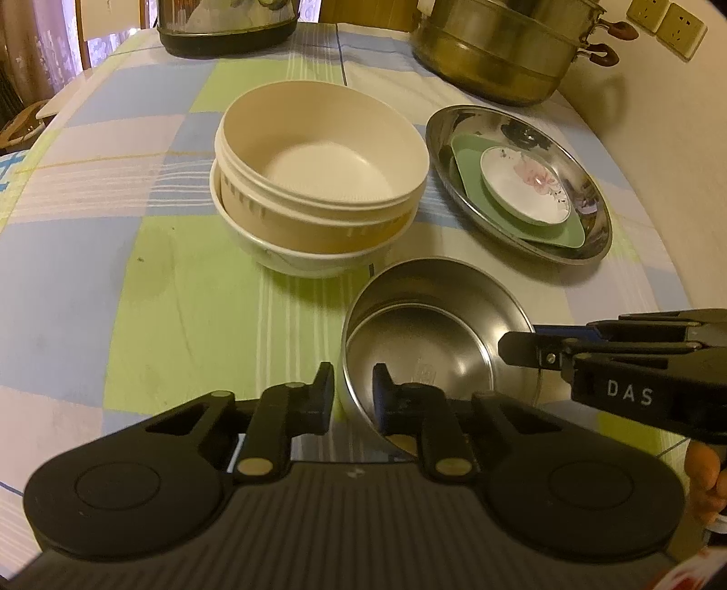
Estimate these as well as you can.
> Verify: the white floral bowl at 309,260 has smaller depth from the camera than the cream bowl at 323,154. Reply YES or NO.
YES
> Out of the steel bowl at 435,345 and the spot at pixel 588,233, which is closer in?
the steel bowl at 435,345
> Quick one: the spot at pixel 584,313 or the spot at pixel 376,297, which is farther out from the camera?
the spot at pixel 584,313
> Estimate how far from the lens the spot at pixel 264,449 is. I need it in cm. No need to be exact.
7 centimetres
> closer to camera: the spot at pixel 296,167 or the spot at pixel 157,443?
the spot at pixel 157,443
